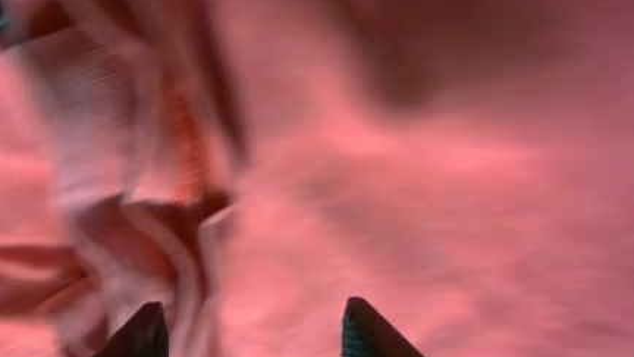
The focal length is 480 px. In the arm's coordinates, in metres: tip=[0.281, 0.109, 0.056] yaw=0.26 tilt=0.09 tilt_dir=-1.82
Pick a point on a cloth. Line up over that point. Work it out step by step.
Cloth: at (320, 102)
Where the gripper would land: (261, 182)
Gap right in the picture ≈ 0.017 m
Gap up in the picture ≈ 0.025 m
Picture right, in the arm's axes = (cos(yaw), sin(yaw)) = (cos(0.26), sin(0.26)) = (0.966, 0.257)
Picture up, in the arm's axes = (-sin(yaw), cos(yaw)) = (-0.257, 0.966)
Move = gap right × picture right + gap up × picture up = 0.017 × (0.966, 0.257) + 0.025 × (-0.257, 0.966) = (0.010, 0.029) m
Target = tip + move = (0.281, 0.109) + (0.010, 0.029) = (0.291, 0.138) m
Distance to move = √(0.010² + 0.029²) = 0.031 m
Lined up to begin with (within 0.02 m)? 0.031 ≥ 0.02, so no
